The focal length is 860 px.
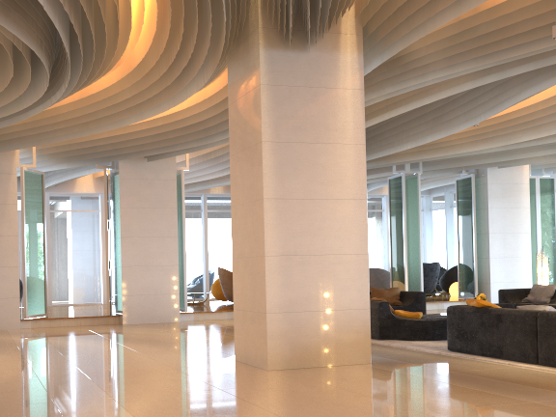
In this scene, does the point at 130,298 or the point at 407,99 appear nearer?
the point at 407,99

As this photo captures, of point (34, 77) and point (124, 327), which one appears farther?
point (124, 327)

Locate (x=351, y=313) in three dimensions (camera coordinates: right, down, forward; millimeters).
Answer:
(834, 1184, 9610)

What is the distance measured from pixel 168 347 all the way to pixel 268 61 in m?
4.98

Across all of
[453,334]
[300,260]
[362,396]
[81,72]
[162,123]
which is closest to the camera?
[362,396]

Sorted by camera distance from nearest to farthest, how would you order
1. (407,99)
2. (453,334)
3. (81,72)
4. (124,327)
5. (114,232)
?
(453,334) → (81,72) → (407,99) → (124,327) → (114,232)

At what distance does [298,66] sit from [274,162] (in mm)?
1125

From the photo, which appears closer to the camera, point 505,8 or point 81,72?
point 505,8

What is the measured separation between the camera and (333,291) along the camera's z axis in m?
9.55

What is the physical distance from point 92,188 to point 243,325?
16223 millimetres

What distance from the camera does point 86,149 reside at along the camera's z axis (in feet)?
60.1

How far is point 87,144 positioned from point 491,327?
1079 centimetres

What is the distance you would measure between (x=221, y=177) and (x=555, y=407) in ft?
58.6

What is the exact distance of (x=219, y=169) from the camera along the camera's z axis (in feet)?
69.5

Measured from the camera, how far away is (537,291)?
1662cm

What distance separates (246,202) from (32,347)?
5085 millimetres

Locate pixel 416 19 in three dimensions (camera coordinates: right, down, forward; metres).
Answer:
(1.43, -1.95, 8.99)

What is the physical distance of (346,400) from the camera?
702 centimetres

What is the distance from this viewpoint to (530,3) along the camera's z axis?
362 inches

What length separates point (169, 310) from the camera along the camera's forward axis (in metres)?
18.6

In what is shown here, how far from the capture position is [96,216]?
84.8 ft

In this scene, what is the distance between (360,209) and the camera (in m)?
9.74

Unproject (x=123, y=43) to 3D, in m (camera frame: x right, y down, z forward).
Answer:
(-1.98, -2.10, 11.14)
